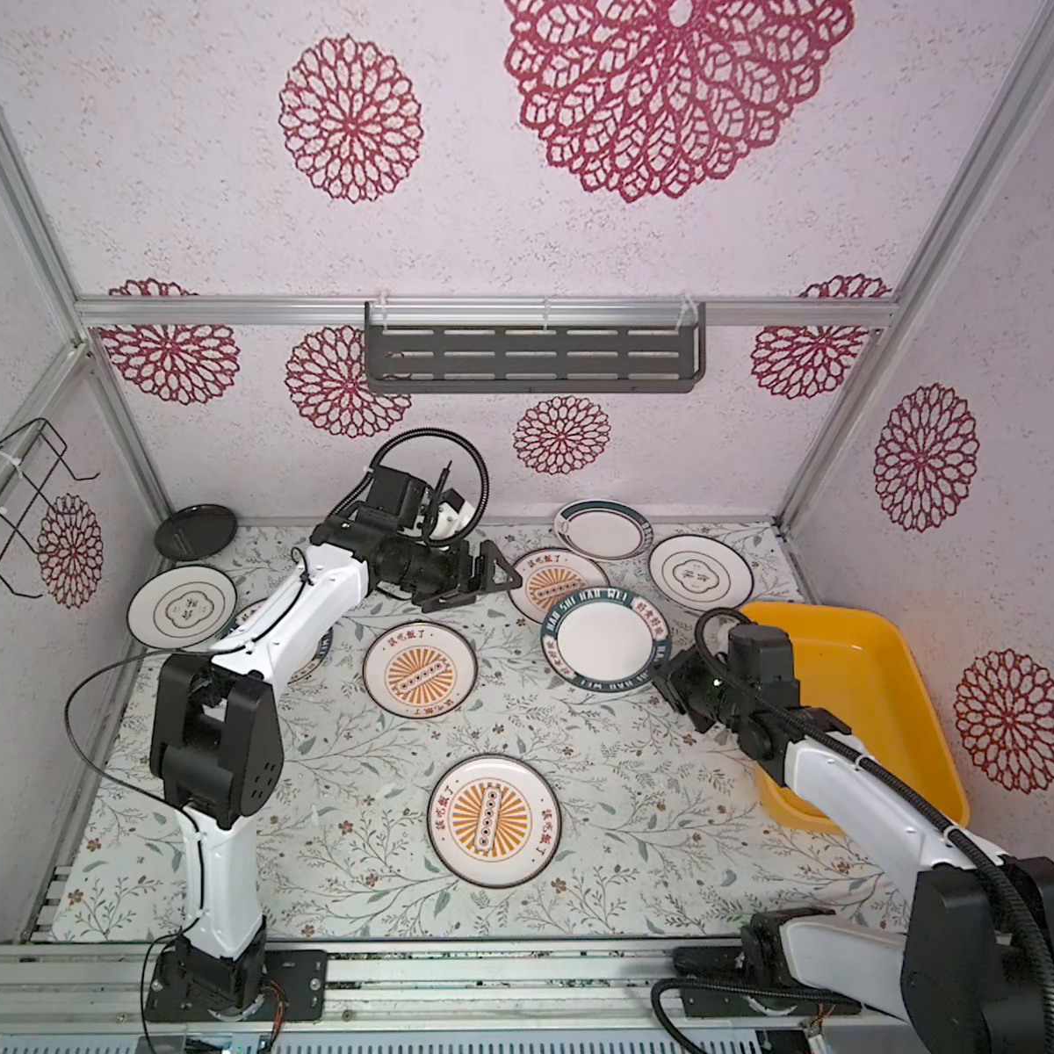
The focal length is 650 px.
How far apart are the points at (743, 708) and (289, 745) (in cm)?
61.4
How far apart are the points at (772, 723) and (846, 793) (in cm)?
10.1
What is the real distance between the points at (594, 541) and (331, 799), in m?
0.64
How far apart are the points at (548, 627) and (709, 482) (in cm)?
51.7
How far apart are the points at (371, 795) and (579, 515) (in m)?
0.66
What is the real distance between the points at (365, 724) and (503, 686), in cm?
22.0
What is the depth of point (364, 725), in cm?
97.7
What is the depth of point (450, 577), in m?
0.79
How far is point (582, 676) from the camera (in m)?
0.90
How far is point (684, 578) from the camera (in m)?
1.16
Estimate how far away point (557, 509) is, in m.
1.26
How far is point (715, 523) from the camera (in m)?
1.25
